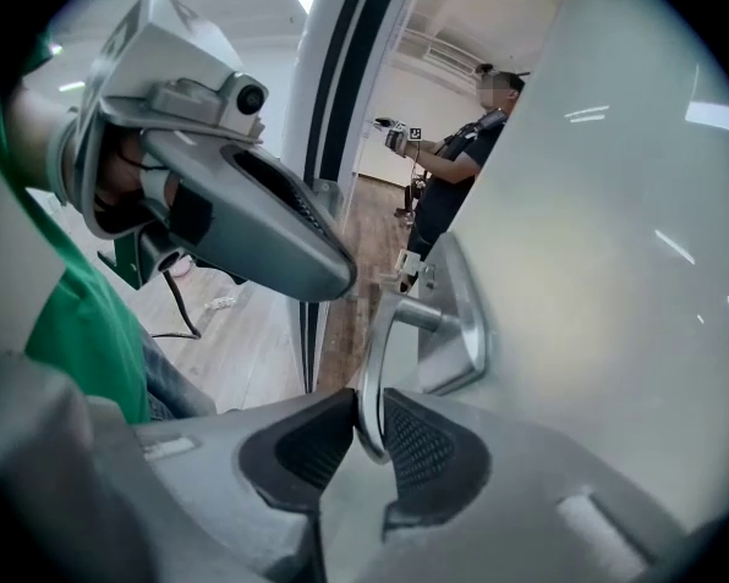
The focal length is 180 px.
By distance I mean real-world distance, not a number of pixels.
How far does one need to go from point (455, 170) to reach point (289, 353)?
1.34 meters

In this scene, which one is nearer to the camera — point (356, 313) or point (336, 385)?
point (336, 385)

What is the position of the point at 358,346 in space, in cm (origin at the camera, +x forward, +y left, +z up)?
(122.2, 3.8, -37.2)

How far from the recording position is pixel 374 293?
1.59 metres

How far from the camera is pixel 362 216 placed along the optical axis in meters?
2.58

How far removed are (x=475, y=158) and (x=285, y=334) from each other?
1.42m

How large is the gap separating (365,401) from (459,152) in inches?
41.97

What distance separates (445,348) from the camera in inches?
5.03

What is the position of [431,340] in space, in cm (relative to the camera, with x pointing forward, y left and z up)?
(14.3, -5.4, -4.0)

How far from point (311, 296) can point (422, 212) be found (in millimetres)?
1066

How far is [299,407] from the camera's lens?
0.07 metres

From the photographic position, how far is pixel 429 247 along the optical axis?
1039 millimetres

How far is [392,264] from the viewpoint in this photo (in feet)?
6.42

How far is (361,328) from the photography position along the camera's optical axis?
4.349ft

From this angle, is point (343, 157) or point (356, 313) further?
point (356, 313)

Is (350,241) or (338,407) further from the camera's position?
(350,241)

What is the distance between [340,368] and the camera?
108.8cm
